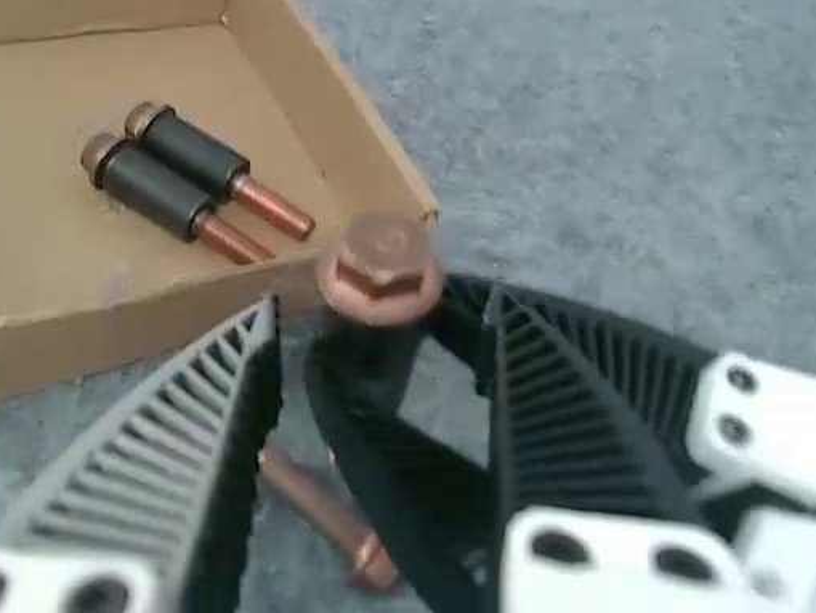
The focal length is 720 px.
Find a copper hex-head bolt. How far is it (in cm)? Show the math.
Pixel: (170, 138)
Edges: (132, 111), (309, 232)
Apparent size = √((309 − 132)² + (232 − 111)²) = 214 px
True size ≈ 9.1 cm
Distance = focal length × true size / apparent size = 720 × 9.1 / 214 = 30.6 cm
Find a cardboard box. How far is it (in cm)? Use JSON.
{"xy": [4, 280], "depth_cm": 27.1}
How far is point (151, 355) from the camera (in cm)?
25.0
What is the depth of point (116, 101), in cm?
34.4
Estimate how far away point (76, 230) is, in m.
0.292
